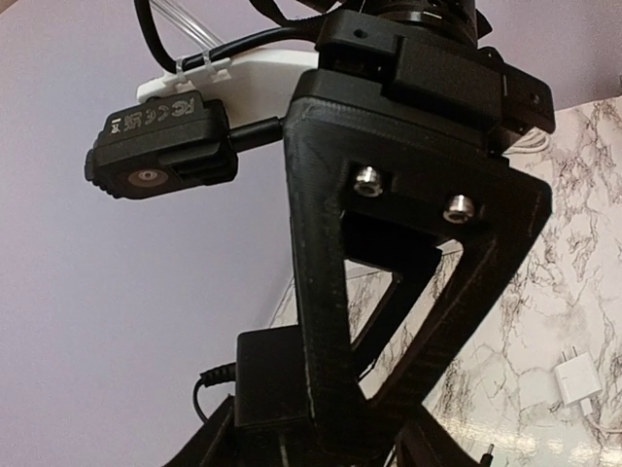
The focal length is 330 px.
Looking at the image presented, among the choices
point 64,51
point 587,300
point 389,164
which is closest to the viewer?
point 389,164

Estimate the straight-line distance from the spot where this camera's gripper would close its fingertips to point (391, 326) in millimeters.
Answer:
49

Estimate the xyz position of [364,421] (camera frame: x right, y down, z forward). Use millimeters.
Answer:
(11, 42, 67)

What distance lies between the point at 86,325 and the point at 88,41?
597mm

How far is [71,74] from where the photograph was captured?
0.490 meters

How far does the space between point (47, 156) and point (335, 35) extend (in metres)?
0.667

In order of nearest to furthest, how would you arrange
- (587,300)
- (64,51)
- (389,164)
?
(389,164) → (587,300) → (64,51)

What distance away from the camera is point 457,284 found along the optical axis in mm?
70

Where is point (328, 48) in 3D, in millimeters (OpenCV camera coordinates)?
(3, -44, 67)

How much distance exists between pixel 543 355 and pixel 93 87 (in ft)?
2.859

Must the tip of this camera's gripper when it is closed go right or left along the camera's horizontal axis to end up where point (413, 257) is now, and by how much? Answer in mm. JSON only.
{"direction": "right", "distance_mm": 36}

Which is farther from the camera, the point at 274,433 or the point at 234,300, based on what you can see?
the point at 234,300

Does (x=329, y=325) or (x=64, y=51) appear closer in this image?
(x=329, y=325)

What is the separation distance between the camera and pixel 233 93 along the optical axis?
4.01 inches

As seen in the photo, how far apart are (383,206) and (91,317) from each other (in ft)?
2.078

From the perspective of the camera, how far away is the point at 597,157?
1.133ft

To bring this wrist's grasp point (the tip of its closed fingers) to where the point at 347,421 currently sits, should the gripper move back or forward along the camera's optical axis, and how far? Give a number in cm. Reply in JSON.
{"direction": "back", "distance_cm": 2.6}

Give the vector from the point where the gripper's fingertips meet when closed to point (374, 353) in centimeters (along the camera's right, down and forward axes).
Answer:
(2.2, -0.7, 3.4)

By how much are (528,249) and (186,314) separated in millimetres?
657

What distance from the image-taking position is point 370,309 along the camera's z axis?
52.2cm

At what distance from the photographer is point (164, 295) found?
0.599 meters

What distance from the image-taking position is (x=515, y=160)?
467mm

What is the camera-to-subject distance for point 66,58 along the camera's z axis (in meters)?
0.478

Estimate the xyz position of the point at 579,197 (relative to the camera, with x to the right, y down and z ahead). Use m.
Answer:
(0.355, -0.056, 0.344)

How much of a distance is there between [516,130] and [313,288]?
0.067 metres

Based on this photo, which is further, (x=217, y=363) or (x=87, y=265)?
(x=217, y=363)

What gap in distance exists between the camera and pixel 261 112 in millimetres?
108
